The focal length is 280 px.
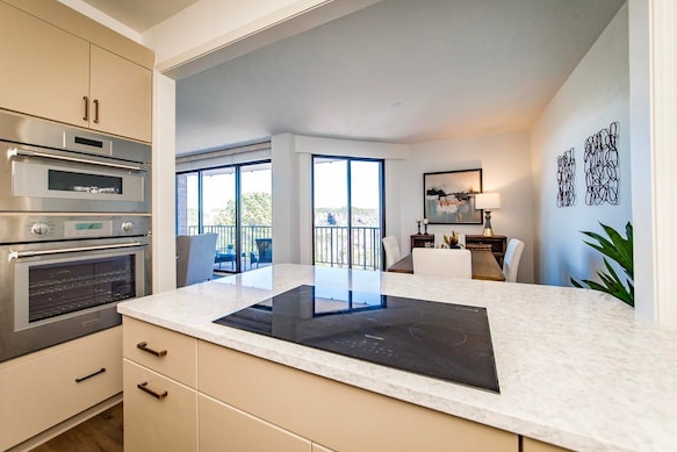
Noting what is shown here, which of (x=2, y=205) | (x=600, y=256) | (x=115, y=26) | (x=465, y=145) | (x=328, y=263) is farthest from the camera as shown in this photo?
(x=328, y=263)

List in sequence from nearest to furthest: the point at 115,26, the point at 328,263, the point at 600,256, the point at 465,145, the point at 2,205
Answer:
the point at 2,205 < the point at 115,26 < the point at 600,256 < the point at 465,145 < the point at 328,263

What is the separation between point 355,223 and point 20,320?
173 inches

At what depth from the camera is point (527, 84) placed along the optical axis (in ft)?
9.39

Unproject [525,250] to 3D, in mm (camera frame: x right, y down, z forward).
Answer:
(2839, 367, 4409)

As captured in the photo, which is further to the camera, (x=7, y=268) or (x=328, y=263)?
(x=328, y=263)

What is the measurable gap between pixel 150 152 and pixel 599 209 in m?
3.19

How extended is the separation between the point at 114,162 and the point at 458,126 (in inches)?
161

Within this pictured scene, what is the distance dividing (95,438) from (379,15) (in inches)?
113

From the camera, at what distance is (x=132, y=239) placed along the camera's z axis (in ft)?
5.41

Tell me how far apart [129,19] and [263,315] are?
81.5 inches

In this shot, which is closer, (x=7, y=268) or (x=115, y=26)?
(x=7, y=268)

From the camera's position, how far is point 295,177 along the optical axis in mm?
4465

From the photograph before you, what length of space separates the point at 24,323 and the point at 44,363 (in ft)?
0.73

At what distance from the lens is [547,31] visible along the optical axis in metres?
2.04

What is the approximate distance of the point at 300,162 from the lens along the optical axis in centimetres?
453

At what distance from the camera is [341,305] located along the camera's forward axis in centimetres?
104

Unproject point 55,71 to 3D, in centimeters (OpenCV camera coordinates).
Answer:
(-139, -76, 134)

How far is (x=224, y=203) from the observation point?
5629 millimetres

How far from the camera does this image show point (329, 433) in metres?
0.65

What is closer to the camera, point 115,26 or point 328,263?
point 115,26

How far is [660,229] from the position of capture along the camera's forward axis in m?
0.84

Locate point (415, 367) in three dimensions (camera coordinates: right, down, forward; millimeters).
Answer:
(161, 299, 607)
